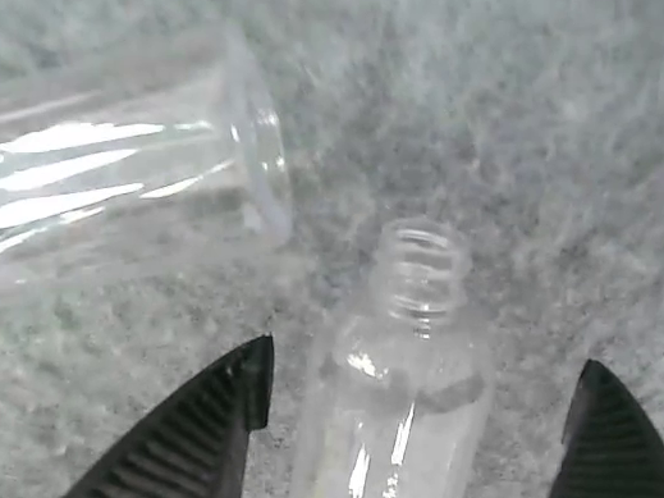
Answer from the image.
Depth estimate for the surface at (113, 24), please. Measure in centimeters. 12.6 cm.
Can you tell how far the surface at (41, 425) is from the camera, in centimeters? 16.9 cm.
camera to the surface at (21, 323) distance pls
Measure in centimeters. 15.6 cm.
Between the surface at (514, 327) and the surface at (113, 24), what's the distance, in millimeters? 119 mm.
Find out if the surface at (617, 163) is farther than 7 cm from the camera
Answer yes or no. Yes.
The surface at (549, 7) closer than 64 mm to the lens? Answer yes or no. No.
